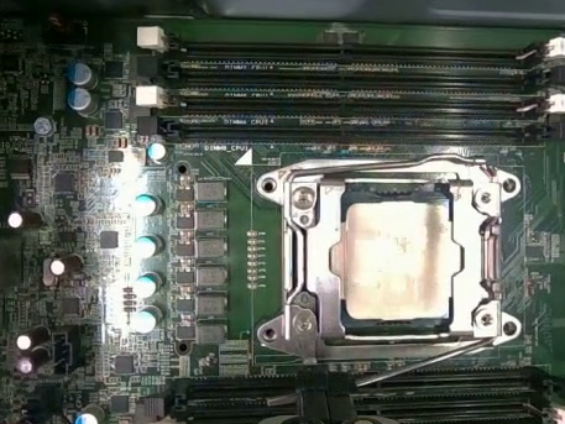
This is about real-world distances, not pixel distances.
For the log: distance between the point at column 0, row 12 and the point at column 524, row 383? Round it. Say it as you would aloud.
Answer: twenty-five centimetres
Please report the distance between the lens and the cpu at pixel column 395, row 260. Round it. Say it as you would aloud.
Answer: eighteen centimetres
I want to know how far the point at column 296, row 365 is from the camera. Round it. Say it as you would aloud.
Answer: nineteen centimetres
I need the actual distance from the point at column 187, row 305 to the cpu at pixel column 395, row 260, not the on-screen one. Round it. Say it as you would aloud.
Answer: eight centimetres
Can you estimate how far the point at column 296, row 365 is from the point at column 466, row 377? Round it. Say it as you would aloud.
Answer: seven centimetres
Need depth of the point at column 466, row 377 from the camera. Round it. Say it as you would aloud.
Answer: nineteen centimetres
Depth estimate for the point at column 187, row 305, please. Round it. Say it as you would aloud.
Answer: eighteen centimetres
